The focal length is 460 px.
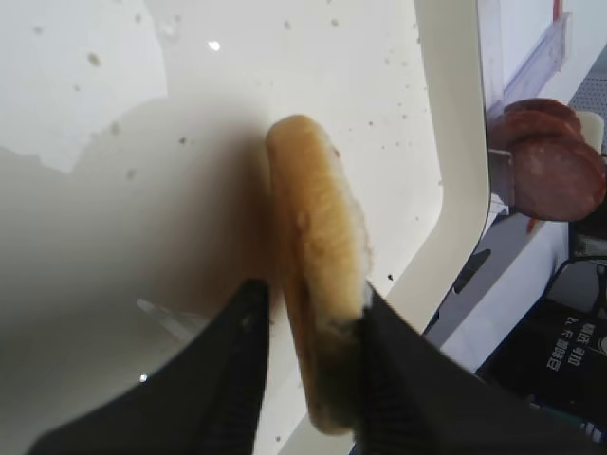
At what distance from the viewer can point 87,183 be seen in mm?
115

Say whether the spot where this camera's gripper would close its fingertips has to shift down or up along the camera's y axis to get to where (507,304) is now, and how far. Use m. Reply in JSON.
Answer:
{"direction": "down", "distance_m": 0.073}

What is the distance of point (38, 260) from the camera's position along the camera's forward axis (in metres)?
0.111

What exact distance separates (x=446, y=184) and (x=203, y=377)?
22.1 centimetres

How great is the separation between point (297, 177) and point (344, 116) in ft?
0.267

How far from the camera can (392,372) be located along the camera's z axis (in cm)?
7.4

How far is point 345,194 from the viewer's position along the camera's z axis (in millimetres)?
112

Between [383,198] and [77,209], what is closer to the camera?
[77,209]

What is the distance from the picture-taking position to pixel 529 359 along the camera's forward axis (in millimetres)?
2635

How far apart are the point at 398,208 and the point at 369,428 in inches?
6.13

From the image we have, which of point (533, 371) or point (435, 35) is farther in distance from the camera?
point (533, 371)

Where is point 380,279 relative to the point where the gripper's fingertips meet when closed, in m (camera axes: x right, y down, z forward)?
(0.038, 0.010, 0.119)

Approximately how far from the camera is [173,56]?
0.407ft

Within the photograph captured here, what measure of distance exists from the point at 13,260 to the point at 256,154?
0.075m

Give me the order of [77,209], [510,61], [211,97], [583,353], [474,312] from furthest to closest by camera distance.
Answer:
[583,353]
[474,312]
[510,61]
[211,97]
[77,209]

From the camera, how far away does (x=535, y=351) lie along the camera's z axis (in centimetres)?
264.5

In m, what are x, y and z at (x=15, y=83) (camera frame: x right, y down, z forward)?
(-0.061, -0.026, 0.099)

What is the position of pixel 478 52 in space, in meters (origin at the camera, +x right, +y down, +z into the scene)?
(0.078, -0.068, 0.210)

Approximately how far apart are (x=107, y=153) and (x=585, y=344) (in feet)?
9.810

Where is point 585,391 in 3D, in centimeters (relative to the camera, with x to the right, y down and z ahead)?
(146.6, 97.4, 244.1)

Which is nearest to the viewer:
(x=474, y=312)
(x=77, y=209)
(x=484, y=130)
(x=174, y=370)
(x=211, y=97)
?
(x=174, y=370)

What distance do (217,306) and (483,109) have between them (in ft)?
0.520

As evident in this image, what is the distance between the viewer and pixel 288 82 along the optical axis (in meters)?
0.158

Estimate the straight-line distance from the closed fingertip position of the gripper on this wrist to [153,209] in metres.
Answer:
0.052

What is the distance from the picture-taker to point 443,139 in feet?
0.813

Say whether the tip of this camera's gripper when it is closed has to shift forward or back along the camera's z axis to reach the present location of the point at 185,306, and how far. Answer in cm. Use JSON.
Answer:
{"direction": "forward", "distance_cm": 2.6}

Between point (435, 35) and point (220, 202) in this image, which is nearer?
point (220, 202)
